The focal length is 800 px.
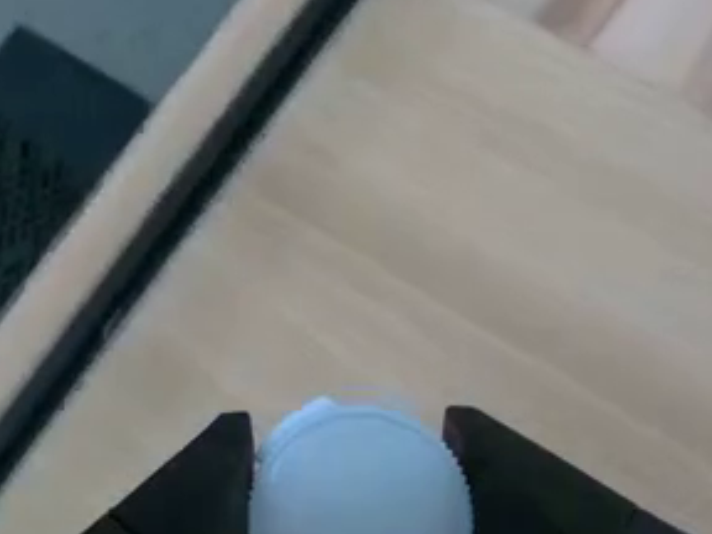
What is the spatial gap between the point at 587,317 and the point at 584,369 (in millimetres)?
11

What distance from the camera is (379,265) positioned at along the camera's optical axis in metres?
0.174

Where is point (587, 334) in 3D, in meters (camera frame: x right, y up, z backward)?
(0.046, -0.014, -0.169)

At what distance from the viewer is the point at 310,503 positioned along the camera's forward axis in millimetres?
90

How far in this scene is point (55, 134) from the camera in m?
0.525

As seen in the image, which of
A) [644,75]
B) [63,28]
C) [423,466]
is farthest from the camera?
[63,28]

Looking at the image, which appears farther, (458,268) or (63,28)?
(63,28)

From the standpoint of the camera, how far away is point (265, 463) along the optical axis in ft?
0.305

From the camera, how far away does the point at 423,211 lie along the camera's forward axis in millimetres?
177

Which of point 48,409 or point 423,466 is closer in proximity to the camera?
point 423,466

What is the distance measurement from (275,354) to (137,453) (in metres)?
0.036

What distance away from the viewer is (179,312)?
0.172 m

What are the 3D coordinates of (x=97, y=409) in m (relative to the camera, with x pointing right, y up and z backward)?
(-0.056, -0.031, -0.167)

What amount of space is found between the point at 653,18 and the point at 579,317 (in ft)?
0.364

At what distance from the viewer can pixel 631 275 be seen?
0.172 metres

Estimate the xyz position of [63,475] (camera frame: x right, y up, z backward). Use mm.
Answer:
(-63, -45, -164)

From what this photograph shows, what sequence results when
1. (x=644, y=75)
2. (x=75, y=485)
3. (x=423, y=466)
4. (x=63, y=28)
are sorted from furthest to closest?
1. (x=63, y=28)
2. (x=644, y=75)
3. (x=75, y=485)
4. (x=423, y=466)

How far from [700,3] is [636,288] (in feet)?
0.359

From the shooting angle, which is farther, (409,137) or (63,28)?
(63,28)

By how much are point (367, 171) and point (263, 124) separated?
0.089ft

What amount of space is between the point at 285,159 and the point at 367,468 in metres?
0.103

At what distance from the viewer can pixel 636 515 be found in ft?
0.248

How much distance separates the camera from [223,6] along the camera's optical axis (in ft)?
4.023
